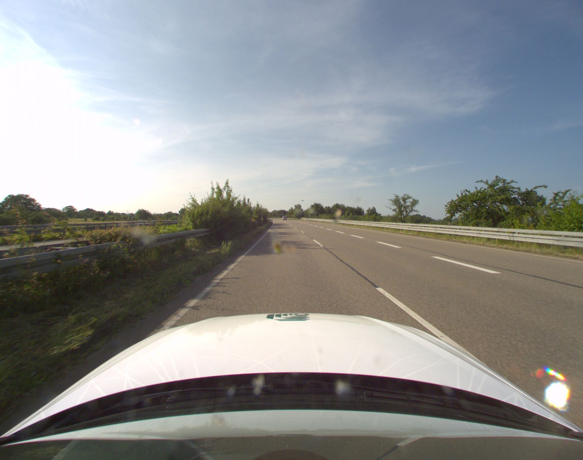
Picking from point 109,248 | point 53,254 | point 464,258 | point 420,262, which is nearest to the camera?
point 53,254

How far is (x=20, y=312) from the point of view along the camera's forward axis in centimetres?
331

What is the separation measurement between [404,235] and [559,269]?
13.2m

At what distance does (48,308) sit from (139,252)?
90.6 inches

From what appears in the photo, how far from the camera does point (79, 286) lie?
4.25m

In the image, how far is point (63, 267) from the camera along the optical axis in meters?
3.86

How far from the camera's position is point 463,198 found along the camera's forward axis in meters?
31.2

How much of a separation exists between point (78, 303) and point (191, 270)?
8.80ft

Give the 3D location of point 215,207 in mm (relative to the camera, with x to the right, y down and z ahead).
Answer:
(-3678, -1060, 12318)

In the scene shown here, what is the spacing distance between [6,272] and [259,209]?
34451 mm

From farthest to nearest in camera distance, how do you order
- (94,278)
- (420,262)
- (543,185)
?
(543,185) > (420,262) > (94,278)

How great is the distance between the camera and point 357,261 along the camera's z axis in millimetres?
9234

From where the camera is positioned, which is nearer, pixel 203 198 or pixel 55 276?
pixel 55 276

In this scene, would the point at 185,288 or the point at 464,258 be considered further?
the point at 464,258

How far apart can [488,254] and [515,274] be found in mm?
4125

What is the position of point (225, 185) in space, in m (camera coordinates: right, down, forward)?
(-3.64, -2.43, 14.06)

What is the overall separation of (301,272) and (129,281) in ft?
13.6

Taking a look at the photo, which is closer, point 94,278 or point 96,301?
point 96,301

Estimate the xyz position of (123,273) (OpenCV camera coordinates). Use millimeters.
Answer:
(-3647, 921, 5598)

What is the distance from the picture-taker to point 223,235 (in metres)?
13.7

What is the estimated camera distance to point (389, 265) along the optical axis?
8.45 metres

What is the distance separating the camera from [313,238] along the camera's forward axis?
19.4 m

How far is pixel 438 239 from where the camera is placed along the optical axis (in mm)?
17426
